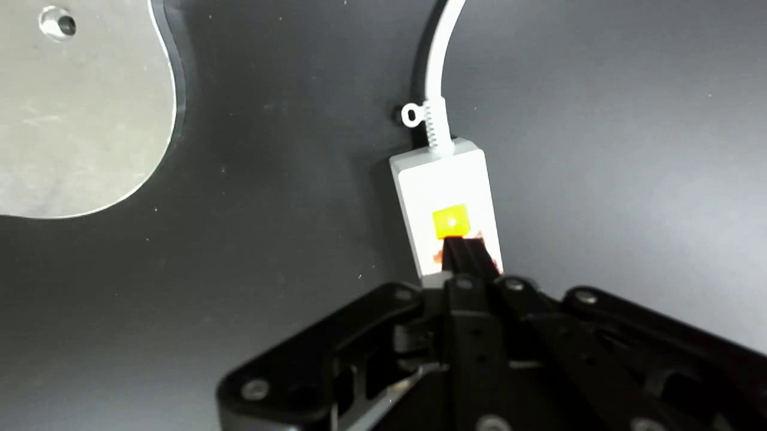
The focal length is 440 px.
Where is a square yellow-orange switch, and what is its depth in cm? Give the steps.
Pixel: (451, 217)
Edge pixels: (434, 225), (468, 218)
Size in pixels = sqrt((468 - 434)**2 + (225 - 218)**2) = 35 px
Physical size ~ 2.0 cm
Distance from the camera = focal length * physical size / size in pixels = 440 * 2.0 / 35 = 25.1 cm
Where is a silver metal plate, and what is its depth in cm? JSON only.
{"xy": [88, 82], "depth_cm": 21.6}
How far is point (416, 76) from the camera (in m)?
0.256
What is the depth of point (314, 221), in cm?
28.0
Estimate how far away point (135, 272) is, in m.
0.276
